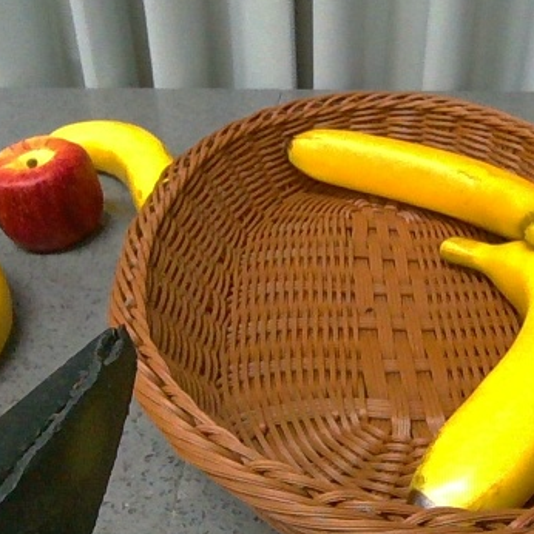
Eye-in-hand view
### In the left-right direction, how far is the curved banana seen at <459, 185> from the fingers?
right 0.079 meters

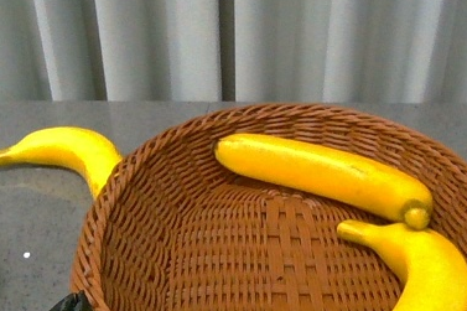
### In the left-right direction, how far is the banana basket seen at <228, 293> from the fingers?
left 0.013 meters

